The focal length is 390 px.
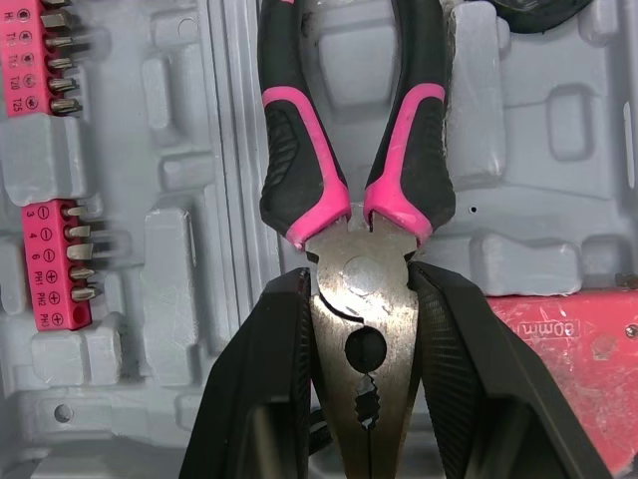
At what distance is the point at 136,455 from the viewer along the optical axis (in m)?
0.14

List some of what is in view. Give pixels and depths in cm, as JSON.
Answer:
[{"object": "red block-shaped tape measure", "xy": [568, 350], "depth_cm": 11.6}, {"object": "black-and-pink-handled pliers", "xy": [357, 259], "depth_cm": 8.8}]

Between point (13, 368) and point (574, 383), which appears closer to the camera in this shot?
point (574, 383)

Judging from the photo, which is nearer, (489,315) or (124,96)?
(489,315)

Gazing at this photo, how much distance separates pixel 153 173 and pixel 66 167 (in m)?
0.03

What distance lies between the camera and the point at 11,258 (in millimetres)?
142

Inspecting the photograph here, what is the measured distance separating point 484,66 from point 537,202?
46 millimetres

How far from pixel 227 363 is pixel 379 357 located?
0.03m

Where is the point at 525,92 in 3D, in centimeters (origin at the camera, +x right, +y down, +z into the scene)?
(6.6, -4.8, 12.6)

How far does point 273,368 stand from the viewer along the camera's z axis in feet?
0.20

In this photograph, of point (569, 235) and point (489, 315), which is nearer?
point (489, 315)

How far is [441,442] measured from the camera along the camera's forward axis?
0.244 feet

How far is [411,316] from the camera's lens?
0.277 ft

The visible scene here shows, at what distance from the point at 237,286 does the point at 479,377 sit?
91 millimetres

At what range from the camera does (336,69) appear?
0.443ft

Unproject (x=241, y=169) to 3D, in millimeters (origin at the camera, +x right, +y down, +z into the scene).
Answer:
(-27, -24, 132)

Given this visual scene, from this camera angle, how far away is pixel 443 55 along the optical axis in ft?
0.34

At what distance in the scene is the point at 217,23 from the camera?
132mm
